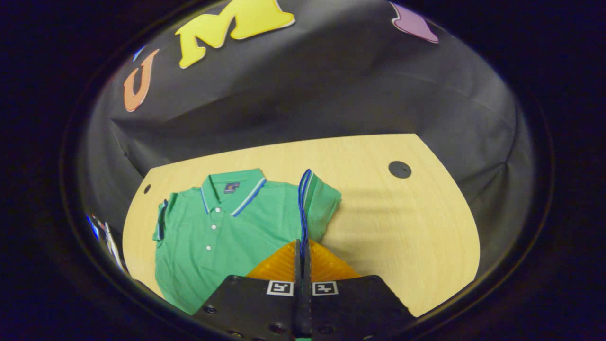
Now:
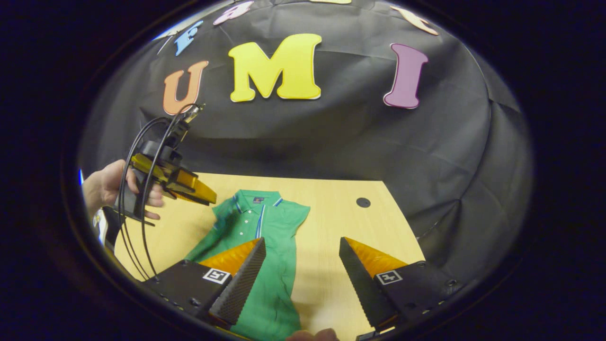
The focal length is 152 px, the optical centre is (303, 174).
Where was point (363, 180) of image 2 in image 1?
[390, 133]
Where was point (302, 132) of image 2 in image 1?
[281, 71]
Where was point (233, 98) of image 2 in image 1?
[182, 65]
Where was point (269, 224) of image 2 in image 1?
[245, 227]
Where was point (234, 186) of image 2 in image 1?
[205, 171]
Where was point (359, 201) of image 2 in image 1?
[392, 167]
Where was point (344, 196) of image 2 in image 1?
[368, 162]
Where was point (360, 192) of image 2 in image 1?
[390, 153]
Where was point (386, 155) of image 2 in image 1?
[416, 97]
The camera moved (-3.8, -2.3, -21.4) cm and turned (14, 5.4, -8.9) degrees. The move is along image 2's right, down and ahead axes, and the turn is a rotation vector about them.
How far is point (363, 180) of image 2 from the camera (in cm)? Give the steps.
In image 1: (390, 133)
Lens distortion: too large to triangulate
Estimated depth ~ 63.8 cm
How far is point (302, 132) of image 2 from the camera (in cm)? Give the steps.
In image 1: (281, 71)
Lens distortion: too large to triangulate
Estimated depth ~ 52.6 cm
